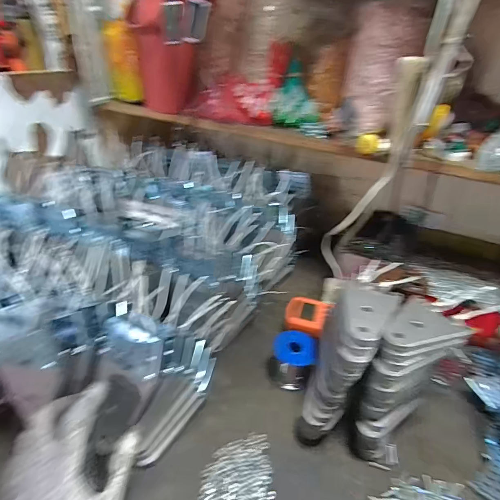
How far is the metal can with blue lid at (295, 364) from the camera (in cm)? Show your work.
Endpoints: (292, 330), (292, 391)
True span ≈ 9.4 cm
Apparent span = 391 - 330 = 61 px
Focal length ≈ 320 px
Depth = focal length * true span / apparent span = 320 * 9.4 / 61 = 49.3 cm
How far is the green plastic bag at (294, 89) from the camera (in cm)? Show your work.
Endpoints: (295, 58), (295, 128)
True span ≈ 12.1 cm
Apparent span = 128 - 58 = 70 px
Depth = focal length * true span / apparent span = 320 * 12.1 / 70 = 55.3 cm
